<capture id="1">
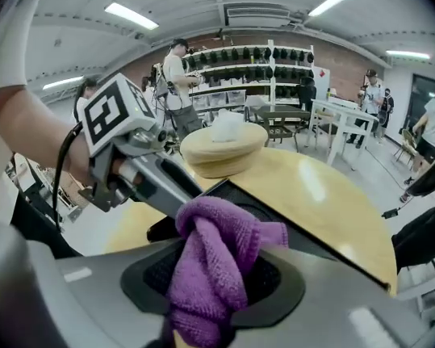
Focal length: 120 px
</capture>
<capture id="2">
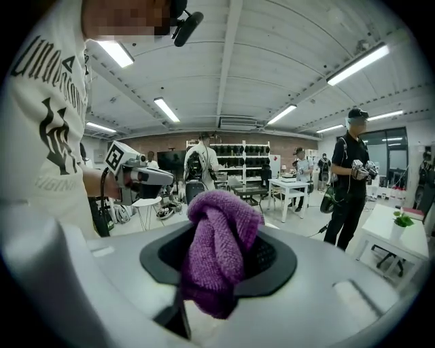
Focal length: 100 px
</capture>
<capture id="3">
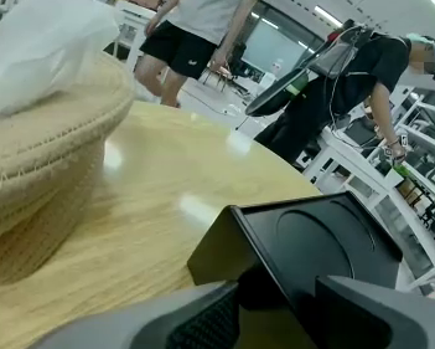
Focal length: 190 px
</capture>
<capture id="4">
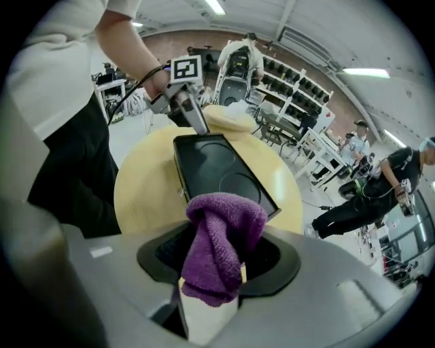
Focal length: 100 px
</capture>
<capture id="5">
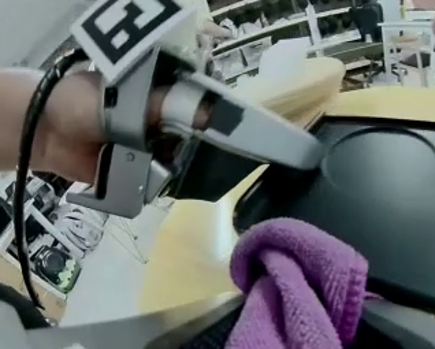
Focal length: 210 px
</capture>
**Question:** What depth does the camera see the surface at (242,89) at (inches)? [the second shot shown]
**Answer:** Approximately 77.1 inches

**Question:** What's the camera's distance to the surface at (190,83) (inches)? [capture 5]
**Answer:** Approximately 5.1 inches

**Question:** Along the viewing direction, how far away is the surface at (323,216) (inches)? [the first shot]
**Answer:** Approximately 7.2 inches

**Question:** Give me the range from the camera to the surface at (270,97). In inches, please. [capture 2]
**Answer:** Approximately 83.0 inches

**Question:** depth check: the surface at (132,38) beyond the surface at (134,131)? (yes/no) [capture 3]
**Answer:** Yes

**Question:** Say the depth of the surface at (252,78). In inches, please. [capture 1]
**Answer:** Approximately 88.7 inches

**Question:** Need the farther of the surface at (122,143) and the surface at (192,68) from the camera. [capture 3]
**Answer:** The surface at (192,68)

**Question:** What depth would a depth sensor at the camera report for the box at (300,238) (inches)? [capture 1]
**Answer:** Approximately 4.2 inches

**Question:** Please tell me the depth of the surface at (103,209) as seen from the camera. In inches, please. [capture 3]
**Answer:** Approximately 6.2 inches

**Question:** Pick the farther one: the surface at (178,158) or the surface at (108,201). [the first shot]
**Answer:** The surface at (178,158)

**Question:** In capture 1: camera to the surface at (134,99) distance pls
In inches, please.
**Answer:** Approximately 4.2 inches

